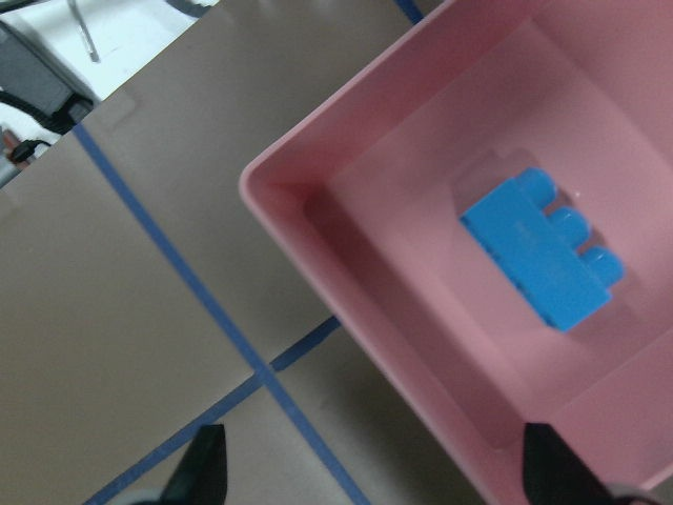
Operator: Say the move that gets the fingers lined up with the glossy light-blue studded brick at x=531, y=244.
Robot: 4.0 inches to the right / 1.9 inches up
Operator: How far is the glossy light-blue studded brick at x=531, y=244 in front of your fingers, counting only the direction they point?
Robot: 5.6 inches
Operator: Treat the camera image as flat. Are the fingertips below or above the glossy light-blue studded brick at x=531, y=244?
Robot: below
